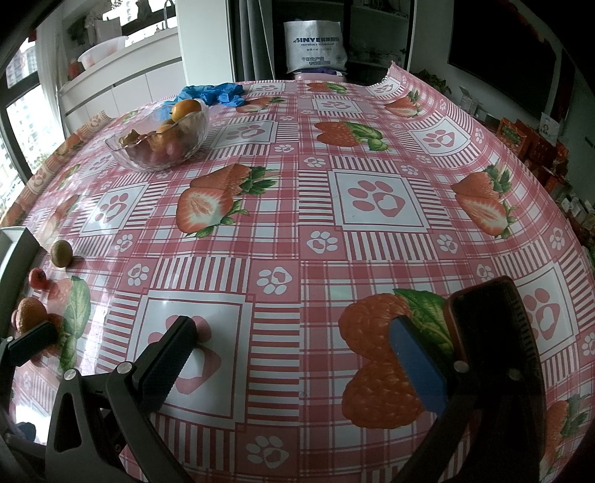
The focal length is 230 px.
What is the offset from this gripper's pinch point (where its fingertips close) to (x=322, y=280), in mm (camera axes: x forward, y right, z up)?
(3, 17, 21)

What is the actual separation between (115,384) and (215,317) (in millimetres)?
70

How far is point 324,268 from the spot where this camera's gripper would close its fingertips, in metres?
0.034

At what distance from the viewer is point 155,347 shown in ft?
0.254

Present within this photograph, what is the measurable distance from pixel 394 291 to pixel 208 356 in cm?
11.2

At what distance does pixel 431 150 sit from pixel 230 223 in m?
0.255

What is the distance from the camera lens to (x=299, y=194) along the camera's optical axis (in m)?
0.176

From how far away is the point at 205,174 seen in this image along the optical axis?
198mm

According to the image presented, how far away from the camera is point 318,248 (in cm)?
14.6

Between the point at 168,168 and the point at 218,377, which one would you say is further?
the point at 168,168

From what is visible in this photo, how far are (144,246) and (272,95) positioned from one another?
1.188 ft

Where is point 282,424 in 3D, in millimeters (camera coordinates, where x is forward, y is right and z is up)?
(86, -4, -80)

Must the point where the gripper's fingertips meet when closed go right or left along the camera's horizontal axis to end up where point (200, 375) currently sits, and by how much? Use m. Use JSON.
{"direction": "left", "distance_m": 0.048}

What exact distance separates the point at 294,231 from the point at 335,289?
0.050m

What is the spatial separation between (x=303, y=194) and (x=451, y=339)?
14.8 centimetres

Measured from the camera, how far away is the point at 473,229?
15.5 centimetres

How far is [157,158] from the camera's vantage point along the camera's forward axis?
193 mm

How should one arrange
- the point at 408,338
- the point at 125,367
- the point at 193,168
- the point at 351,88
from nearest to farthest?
the point at 125,367 < the point at 408,338 < the point at 193,168 < the point at 351,88

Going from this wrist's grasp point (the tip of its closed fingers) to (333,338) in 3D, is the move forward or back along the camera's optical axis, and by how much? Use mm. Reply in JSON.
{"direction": "back", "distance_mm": 18}

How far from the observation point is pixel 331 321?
117mm

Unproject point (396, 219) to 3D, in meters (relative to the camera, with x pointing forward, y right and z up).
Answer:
(0.161, 0.080, 0.026)

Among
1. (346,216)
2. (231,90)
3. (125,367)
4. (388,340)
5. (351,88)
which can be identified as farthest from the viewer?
(351,88)

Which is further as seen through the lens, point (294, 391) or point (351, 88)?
point (351, 88)

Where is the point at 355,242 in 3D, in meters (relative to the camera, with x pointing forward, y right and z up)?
(0.148, 0.042, 0.007)

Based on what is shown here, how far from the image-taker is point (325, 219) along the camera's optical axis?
16.0 centimetres

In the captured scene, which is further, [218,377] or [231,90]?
[231,90]

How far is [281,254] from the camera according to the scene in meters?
0.143
